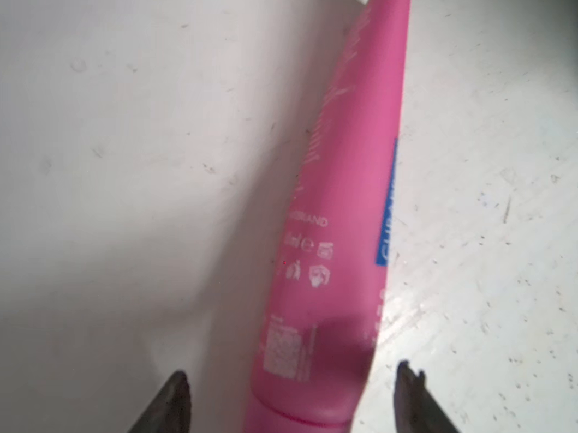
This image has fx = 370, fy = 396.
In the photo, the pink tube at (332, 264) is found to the right of the gripper.
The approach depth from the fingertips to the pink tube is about 0.013 metres.
